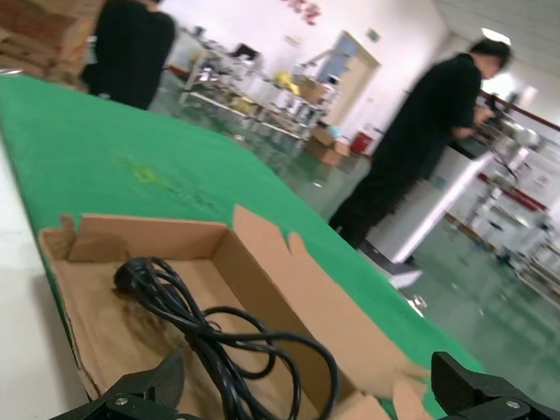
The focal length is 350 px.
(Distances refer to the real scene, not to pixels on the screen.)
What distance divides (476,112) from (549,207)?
4.20 metres

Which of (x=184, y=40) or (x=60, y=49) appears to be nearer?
(x=60, y=49)

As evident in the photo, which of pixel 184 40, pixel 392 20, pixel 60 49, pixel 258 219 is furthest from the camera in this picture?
pixel 392 20

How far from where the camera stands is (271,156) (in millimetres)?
4174

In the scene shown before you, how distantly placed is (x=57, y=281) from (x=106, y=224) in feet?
0.26

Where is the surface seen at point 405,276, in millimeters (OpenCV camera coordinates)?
(870, 460, 2422)

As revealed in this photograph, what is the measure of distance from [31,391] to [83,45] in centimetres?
185.2

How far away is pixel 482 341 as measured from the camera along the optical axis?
280.2 cm

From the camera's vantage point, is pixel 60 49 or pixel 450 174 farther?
pixel 450 174

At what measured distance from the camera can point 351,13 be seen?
5.54 m

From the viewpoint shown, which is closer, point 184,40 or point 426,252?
point 426,252

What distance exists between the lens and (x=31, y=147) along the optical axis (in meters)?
0.46

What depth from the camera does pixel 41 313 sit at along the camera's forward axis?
0.921ft

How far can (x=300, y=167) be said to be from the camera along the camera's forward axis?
4.45 meters

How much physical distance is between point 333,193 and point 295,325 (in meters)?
3.90

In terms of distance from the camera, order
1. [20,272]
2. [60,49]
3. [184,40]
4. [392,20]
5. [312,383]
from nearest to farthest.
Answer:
[20,272] → [312,383] → [60,49] → [184,40] → [392,20]

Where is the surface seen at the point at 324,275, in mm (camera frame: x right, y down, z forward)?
(76, 111, 593)

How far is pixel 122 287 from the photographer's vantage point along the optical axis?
32.5cm

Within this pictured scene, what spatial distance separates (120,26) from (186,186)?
52.07 inches

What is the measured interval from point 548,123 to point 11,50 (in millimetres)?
6437

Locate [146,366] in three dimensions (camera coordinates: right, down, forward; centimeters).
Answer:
(-10.9, 12.7, 28.3)

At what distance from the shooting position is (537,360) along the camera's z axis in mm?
3049

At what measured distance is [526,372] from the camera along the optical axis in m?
2.71
